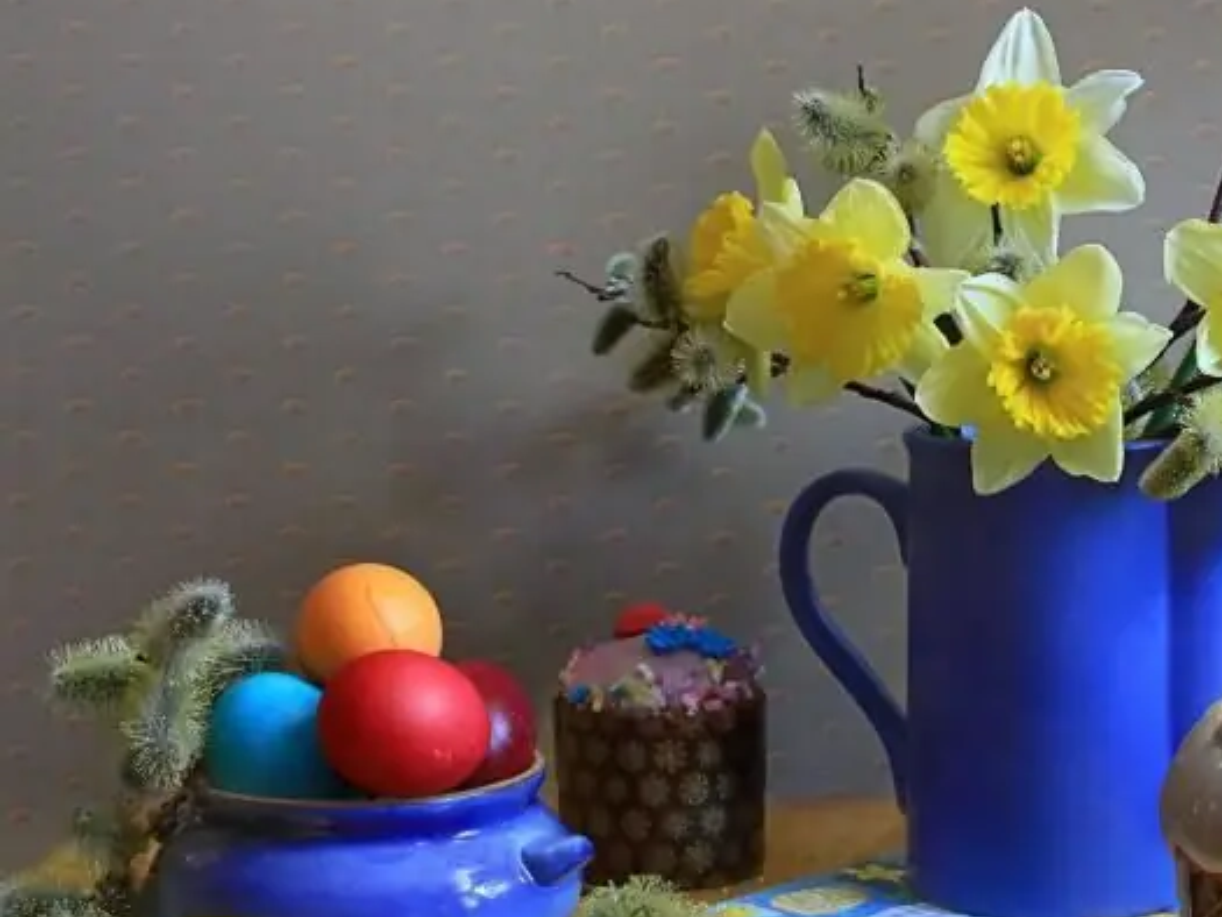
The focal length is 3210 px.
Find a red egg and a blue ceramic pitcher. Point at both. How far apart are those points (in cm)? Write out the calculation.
Red egg: at (403, 724), depth ≈ 93.4 cm
Blue ceramic pitcher: at (1046, 669), depth ≈ 100.9 cm
Gap in the image plane ≈ 19.3 cm
Depth gap = 100.9 − 93.4 = 7.5 cm
Distance = √(gap in the image plane² + depth gap²) = √(19.3² + 7.5²) = 20.7 cm
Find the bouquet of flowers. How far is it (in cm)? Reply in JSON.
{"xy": [1062, 333], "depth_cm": 95.3}
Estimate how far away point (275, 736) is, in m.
0.952
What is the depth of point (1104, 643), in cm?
100.8
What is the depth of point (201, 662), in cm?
95.5
